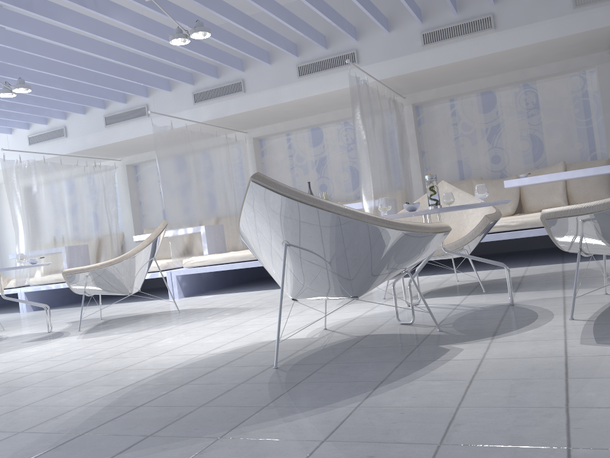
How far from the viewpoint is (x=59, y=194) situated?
24.9 ft

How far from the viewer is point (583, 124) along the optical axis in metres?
6.41

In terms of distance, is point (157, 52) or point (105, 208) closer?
point (157, 52)

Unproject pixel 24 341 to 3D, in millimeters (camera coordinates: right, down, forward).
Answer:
(-1980, 795, 4099)

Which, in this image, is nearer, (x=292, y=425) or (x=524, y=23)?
(x=292, y=425)

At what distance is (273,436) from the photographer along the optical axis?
1462 millimetres

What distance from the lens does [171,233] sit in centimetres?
615

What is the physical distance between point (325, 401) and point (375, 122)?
413cm

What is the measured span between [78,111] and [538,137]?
18.9ft

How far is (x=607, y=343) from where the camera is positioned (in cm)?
195

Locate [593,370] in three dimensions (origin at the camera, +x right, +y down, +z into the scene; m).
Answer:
(0.83, 0.41, 1.67)

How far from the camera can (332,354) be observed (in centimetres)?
233

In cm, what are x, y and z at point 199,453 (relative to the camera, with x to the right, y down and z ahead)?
(-25, 54, 141)

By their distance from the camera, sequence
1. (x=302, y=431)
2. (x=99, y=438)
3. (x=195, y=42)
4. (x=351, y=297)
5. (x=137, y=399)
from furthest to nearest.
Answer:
1. (x=195, y=42)
2. (x=351, y=297)
3. (x=137, y=399)
4. (x=99, y=438)
5. (x=302, y=431)

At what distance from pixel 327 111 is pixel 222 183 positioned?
1.62 meters

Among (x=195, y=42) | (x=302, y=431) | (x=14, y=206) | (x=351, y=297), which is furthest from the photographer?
(x=14, y=206)

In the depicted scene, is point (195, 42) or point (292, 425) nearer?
point (292, 425)

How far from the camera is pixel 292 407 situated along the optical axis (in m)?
1.69

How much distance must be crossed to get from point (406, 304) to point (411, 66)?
11.0 feet

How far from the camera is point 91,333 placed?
4089mm

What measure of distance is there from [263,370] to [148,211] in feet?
23.2

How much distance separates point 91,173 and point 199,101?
225cm

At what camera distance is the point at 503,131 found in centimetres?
675
